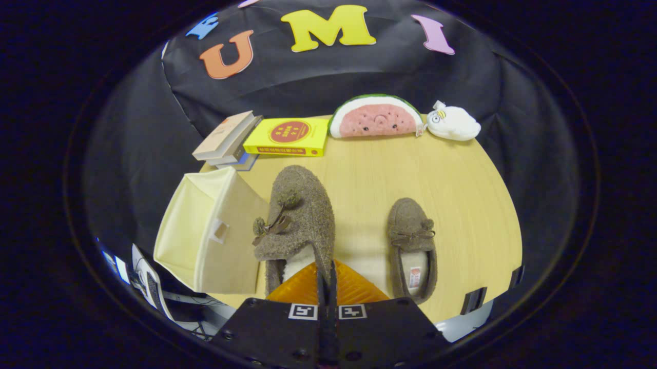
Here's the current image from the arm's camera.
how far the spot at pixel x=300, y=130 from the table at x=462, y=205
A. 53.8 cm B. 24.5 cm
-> A
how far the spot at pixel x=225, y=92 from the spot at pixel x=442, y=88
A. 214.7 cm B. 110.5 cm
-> B
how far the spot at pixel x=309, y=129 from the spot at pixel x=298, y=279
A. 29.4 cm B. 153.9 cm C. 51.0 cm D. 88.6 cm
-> C
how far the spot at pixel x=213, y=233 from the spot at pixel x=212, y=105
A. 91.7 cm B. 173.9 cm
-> A
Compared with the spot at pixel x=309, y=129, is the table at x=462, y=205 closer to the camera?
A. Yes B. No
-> A
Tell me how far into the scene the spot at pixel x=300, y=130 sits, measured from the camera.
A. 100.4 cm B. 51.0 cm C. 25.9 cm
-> B
